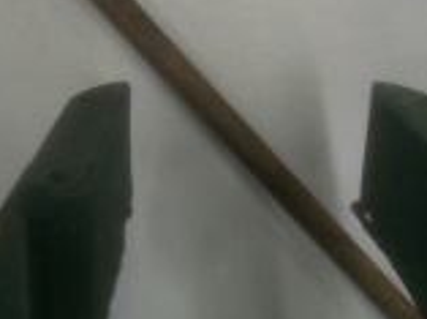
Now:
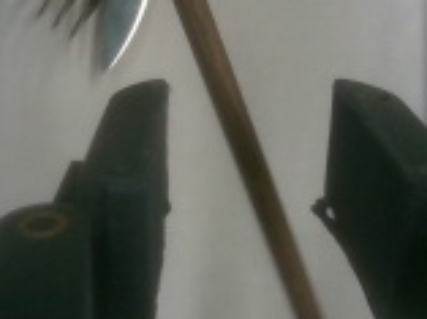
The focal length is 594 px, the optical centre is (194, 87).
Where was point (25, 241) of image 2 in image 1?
on the gripper
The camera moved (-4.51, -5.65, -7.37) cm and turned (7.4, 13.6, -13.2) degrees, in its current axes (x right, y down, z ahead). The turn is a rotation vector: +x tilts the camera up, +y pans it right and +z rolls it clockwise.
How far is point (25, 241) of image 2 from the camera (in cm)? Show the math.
Match in image 1: it moves with the camera, so can't triangulate
Depth by eye ≈ 6.5 cm
